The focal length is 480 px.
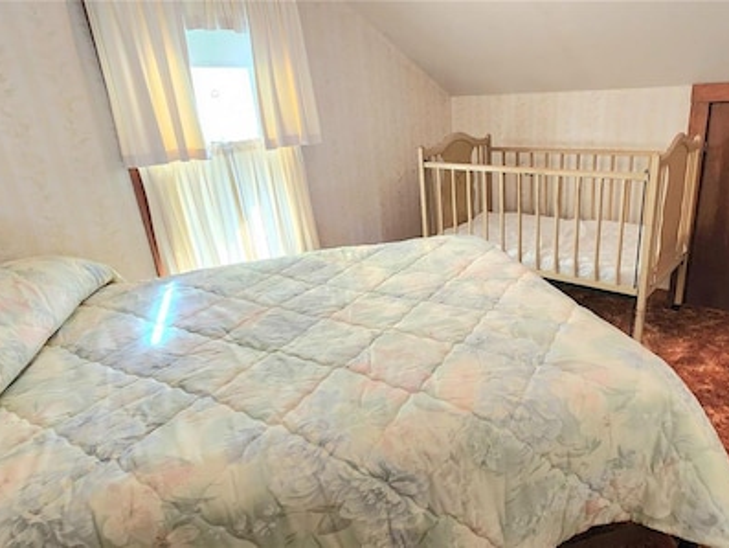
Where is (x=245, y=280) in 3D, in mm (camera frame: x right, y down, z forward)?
(-409, 23, 1812)

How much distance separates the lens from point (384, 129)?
3075mm

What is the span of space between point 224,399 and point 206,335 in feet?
1.21

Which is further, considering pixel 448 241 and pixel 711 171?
pixel 711 171

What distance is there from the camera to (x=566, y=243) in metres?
2.54

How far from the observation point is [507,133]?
3181mm

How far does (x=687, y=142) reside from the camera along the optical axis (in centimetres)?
213

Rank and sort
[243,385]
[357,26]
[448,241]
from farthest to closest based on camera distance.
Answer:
1. [357,26]
2. [448,241]
3. [243,385]

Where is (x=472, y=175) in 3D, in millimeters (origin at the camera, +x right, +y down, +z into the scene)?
(744, -665, 3186)

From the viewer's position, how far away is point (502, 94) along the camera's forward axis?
3113 millimetres

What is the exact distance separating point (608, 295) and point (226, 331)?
243cm

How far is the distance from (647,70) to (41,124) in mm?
2698

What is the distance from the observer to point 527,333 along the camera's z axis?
3.90 ft

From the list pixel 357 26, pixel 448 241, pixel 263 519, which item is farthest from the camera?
pixel 357 26

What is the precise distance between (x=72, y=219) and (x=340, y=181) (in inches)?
53.0

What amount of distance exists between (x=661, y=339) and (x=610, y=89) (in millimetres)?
1457

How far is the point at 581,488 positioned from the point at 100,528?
889 millimetres

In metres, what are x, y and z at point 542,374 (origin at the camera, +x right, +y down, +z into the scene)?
(0.40, 0.23, 1.03)

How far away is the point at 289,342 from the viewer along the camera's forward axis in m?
1.32

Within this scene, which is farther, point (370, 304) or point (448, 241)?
point (448, 241)

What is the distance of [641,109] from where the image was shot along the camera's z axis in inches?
99.5

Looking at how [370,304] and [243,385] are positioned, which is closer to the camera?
[243,385]

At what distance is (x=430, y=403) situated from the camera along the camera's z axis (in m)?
0.98
